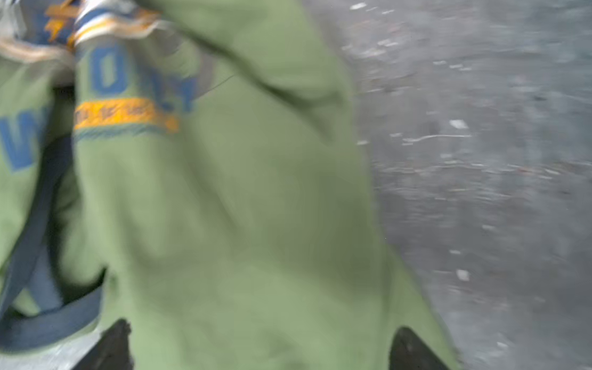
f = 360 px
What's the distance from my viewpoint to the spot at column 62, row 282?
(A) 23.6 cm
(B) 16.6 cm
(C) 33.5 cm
A
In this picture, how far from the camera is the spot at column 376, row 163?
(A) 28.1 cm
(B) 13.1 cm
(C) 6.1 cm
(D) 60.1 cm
A
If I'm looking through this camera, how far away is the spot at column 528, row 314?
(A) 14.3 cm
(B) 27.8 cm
B
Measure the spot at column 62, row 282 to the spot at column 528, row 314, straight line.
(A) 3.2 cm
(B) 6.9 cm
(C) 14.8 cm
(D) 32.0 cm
D
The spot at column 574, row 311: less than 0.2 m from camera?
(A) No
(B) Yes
A
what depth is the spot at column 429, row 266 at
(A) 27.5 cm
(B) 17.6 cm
A
